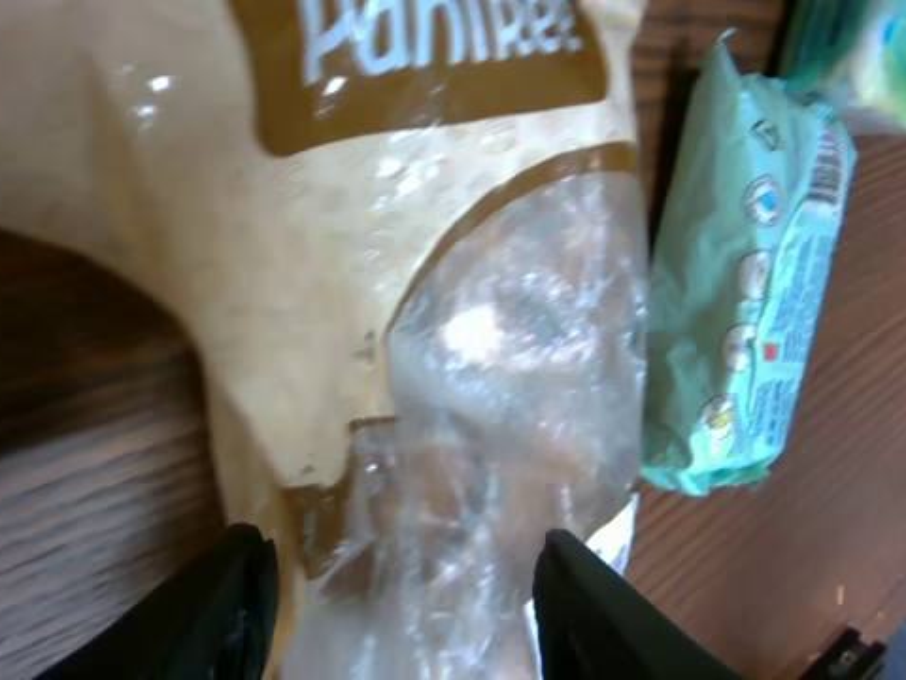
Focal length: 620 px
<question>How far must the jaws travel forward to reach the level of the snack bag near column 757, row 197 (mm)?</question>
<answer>88 millimetres</answer>
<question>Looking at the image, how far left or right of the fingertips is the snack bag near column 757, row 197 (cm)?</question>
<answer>9.5 centimetres to the right</answer>
